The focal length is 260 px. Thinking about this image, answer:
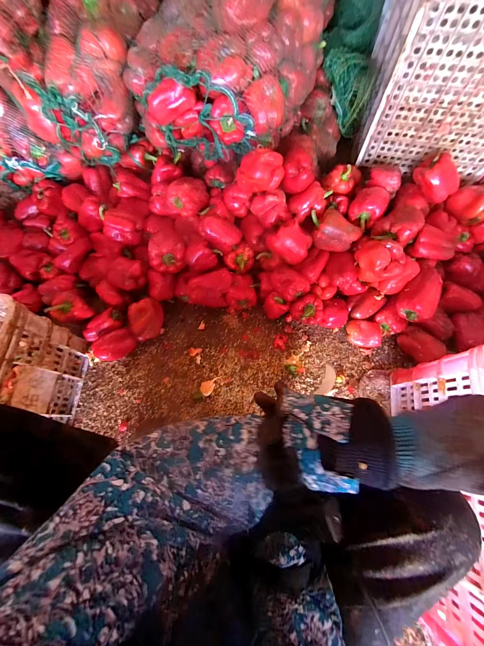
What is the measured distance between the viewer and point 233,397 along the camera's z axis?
0.719 m

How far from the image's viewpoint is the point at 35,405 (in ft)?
1.957

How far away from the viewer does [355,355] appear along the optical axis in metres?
0.752

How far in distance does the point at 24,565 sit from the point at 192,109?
0.791m

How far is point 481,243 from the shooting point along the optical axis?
76.4 centimetres

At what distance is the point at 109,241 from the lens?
0.758 m

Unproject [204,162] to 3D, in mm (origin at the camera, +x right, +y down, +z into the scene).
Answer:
(-117, -498, 803)

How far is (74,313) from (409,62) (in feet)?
3.304

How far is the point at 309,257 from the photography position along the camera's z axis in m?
0.727

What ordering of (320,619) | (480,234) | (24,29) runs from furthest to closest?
(480,234), (24,29), (320,619)

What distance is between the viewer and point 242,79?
1.867 ft

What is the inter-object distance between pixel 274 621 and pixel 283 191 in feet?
2.551

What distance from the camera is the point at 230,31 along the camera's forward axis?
556mm

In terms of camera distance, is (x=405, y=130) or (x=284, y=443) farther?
(x=405, y=130)

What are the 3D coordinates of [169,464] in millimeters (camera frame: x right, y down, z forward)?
(-68, 133, 244)

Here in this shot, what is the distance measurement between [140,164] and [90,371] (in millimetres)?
634

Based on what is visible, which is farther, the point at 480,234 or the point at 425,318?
the point at 480,234

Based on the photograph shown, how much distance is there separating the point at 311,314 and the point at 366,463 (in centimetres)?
53.4

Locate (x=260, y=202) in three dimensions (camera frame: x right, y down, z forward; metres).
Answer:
(0.051, -0.327, 0.705)

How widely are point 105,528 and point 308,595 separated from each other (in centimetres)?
26.0

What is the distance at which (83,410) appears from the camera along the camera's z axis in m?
0.720

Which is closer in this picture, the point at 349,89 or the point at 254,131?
the point at 254,131

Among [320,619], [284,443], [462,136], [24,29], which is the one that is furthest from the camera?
[462,136]
